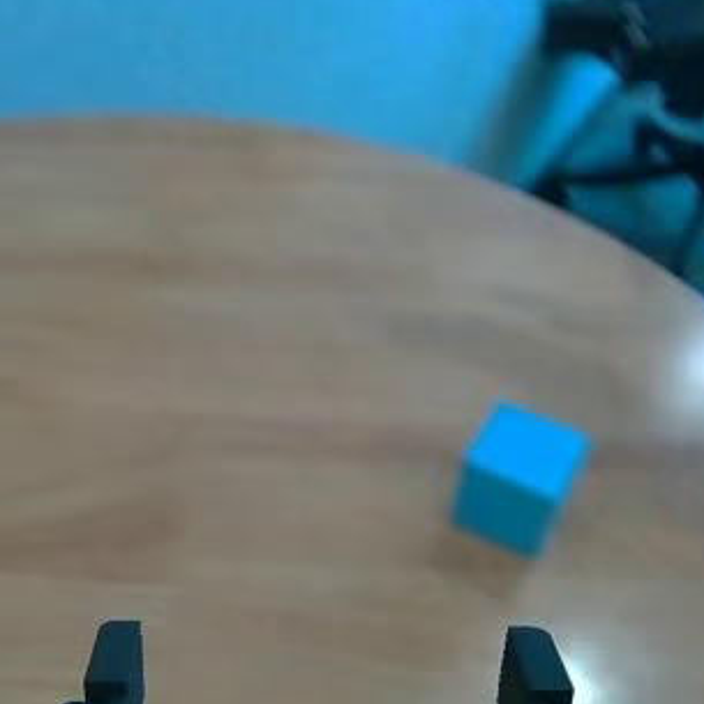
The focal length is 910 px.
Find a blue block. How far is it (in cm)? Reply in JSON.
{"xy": [520, 465], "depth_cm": 27.0}
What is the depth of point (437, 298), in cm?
37.7
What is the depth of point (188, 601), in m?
0.271
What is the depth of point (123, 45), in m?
0.682
